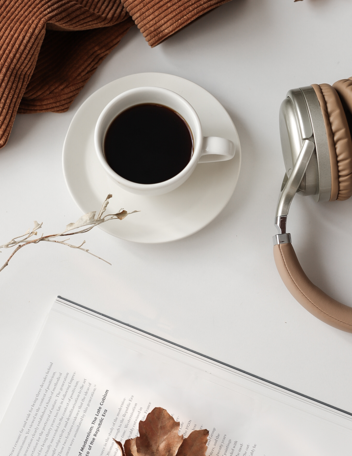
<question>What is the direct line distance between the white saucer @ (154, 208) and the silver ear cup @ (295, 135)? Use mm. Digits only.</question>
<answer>126</answer>
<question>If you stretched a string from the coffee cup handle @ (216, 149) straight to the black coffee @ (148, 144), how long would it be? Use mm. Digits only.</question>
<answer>58</answer>
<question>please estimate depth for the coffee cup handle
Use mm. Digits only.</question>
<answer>374</answer>
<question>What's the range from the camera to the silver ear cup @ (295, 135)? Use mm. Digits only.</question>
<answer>376</answer>
